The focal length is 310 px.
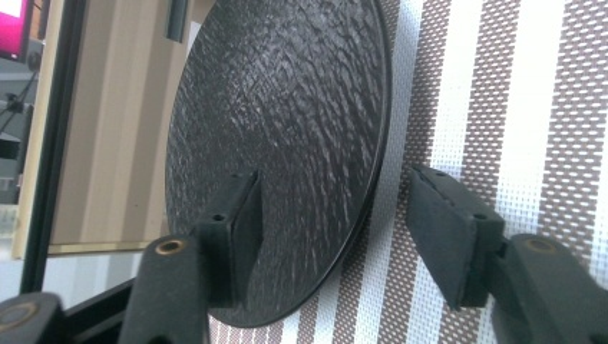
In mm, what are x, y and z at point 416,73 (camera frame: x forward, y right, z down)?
(120, 44, -38)

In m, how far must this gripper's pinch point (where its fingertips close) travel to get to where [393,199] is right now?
0.026

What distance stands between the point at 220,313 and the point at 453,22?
173 millimetres

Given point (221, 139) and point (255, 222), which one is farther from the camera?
point (221, 139)

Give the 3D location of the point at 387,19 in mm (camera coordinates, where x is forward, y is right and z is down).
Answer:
(133, 36, -65)

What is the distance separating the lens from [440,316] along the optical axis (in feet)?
0.336

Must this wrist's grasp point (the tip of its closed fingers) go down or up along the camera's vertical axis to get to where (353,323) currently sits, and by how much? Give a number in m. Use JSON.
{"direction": "down", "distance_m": 0.057}

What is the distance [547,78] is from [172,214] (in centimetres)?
22.6

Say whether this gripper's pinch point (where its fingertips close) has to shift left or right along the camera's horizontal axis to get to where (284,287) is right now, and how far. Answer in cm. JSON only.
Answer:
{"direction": "left", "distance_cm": 1.9}

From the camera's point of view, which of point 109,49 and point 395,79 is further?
point 109,49

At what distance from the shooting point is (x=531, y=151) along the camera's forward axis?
0.089 metres

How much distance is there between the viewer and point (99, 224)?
1042mm

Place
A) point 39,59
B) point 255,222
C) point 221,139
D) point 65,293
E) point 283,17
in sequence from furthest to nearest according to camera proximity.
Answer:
point 39,59, point 65,293, point 221,139, point 283,17, point 255,222

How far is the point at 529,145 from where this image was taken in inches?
3.52

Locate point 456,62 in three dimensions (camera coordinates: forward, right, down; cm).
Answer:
(10.8, 5.4, -3.8)

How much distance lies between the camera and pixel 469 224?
0.216 ft

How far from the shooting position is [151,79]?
1.121 meters

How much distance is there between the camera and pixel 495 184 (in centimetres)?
9.5

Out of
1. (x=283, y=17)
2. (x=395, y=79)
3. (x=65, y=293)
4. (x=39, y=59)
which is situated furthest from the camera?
(x=39, y=59)

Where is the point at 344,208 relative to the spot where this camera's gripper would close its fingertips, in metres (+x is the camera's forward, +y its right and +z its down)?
(0.003, 0.005, 0.007)

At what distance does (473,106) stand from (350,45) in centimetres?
5.3

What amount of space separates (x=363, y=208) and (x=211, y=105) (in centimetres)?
15.5

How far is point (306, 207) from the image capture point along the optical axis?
0.463 feet

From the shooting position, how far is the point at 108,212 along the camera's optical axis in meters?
1.058

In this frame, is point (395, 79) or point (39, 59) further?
point (39, 59)

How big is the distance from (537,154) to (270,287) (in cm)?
11.5
